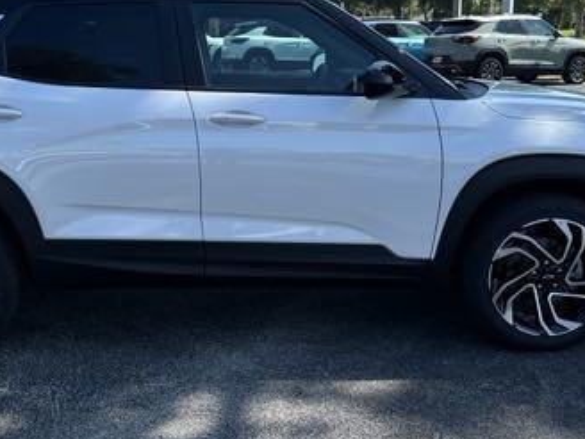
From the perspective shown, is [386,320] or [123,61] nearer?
[123,61]

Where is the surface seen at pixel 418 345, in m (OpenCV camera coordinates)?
(0.62, 0.62, 4.11)

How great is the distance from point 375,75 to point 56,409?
1.99 m

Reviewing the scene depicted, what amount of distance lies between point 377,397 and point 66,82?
1979 millimetres

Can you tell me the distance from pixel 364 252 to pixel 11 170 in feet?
5.45

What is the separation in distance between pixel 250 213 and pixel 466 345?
131cm

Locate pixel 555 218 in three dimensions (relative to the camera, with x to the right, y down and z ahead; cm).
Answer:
(122, -1, 382)

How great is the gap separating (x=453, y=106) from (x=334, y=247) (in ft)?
2.82

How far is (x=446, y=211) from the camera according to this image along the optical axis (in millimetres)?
3761

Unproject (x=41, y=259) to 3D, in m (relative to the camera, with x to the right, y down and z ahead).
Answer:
(-1.17, 0.19, 3.70)

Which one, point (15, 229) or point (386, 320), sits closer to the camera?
point (15, 229)

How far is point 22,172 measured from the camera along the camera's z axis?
3.59m

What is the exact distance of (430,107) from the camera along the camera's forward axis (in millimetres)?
3724

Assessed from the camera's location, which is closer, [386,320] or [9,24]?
[9,24]

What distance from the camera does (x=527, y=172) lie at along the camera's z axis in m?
3.75

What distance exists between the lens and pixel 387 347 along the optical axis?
4.09 m

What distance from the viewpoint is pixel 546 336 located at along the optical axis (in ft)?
13.1

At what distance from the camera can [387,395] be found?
3.59 meters

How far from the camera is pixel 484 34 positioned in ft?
62.0

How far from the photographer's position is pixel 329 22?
3.74 m

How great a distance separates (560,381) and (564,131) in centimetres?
113
